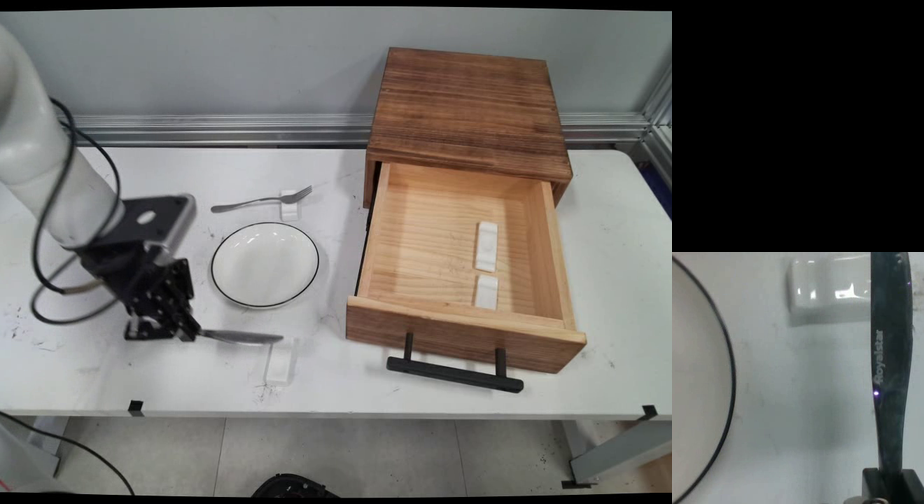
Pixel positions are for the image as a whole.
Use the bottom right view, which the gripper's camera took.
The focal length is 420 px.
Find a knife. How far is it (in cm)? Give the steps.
Pixel: (889, 381)
Opposite edges: (871, 359), (911, 359)
Size in pixels = 911 − 871 = 40 px
Real size ≈ 1.5 cm
Distance = focal length × real size / size in pixels = 420 × 1.5 / 40 = 15.8 cm
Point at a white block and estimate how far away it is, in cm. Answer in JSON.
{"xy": [826, 291], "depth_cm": 25.7}
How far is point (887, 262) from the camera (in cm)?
15.3
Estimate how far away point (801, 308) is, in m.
0.257
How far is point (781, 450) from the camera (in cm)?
26.4
